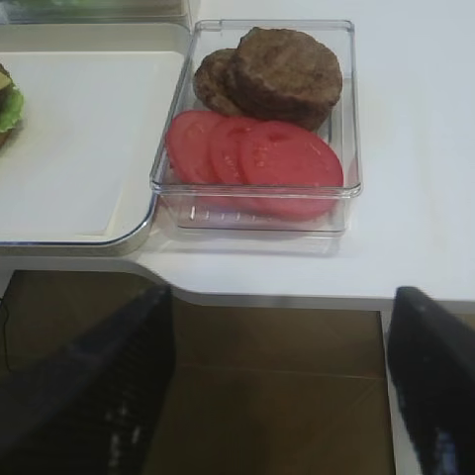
For the tool to point directly at the patty seen at (x=209, y=86), does it move up or down in the camera picture? -> Up.
Lateral offset direction of the patty seen at (x=209, y=86) relative to the TCP: left or right? -> Left.
